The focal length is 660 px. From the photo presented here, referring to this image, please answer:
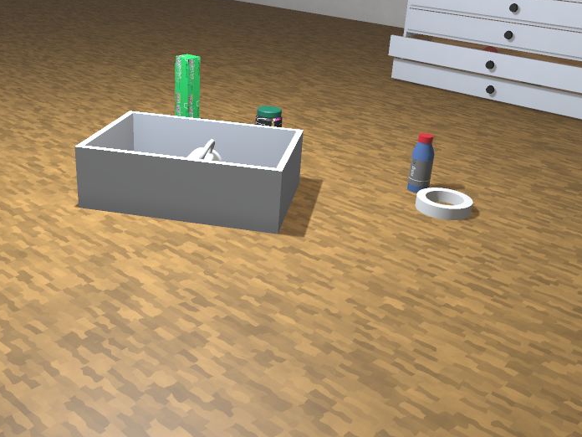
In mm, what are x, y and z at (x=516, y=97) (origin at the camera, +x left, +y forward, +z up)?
(-735, 2156, 395)

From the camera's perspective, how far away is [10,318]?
34.76 inches

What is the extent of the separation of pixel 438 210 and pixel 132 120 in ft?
2.19

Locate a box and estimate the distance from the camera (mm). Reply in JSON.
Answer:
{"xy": [187, 85], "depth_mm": 1585}

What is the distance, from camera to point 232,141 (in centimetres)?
138.7

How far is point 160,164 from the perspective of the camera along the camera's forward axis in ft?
3.81

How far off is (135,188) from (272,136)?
32.4 centimetres

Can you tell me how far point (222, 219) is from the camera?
1186 millimetres

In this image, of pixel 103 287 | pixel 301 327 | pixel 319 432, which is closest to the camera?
pixel 319 432

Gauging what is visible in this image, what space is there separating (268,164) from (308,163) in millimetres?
168

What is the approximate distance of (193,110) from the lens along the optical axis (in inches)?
64.12

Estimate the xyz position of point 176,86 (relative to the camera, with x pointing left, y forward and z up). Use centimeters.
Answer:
(28.1, 160.7, 32.4)

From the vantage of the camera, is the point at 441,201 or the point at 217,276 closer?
the point at 217,276

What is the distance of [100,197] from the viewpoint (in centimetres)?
120.8

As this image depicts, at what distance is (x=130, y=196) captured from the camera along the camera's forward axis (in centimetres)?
119.6

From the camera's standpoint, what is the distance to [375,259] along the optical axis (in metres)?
1.11

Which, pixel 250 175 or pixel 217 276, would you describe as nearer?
pixel 217 276

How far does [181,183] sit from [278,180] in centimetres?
17.5

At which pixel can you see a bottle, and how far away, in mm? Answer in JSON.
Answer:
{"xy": [421, 163], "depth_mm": 1383}
